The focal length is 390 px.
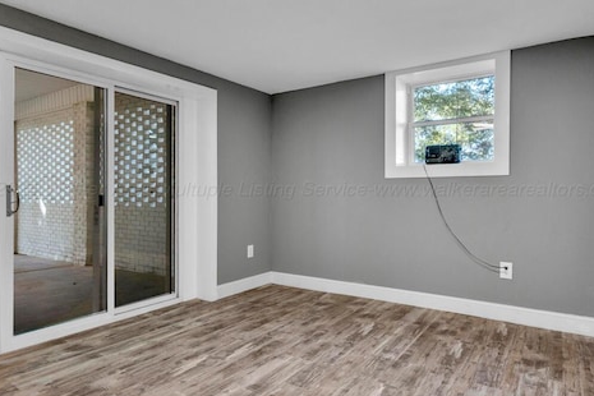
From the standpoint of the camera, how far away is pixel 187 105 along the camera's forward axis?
3961 mm

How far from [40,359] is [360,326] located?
88.9 inches

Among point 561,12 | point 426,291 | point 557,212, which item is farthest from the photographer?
point 426,291

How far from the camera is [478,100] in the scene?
3.52 m

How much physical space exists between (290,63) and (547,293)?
2.89m

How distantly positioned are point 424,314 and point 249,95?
2921 millimetres

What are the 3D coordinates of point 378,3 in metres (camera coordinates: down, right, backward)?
(-1.21, 0.51, -2.39)

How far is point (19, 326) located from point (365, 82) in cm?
360

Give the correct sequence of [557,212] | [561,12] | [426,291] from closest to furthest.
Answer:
[561,12] → [557,212] → [426,291]

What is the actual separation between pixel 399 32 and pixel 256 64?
4.47ft

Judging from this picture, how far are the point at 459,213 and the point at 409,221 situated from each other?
1.55 ft

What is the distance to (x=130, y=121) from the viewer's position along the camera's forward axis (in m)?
3.49

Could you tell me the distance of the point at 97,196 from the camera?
323cm

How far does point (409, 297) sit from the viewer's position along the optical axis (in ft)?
12.3

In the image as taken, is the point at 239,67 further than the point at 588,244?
Yes

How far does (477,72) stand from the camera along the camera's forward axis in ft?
11.4

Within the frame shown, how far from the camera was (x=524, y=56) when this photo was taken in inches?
123

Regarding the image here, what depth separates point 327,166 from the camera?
4.29m

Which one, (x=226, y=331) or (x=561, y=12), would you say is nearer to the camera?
(x=561, y=12)

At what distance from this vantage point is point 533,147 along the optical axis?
10.2 ft

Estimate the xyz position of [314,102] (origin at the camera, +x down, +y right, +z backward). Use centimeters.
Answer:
(-108, 20, -437)

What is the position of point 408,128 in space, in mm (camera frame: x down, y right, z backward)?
(-709, 1130, -3924)
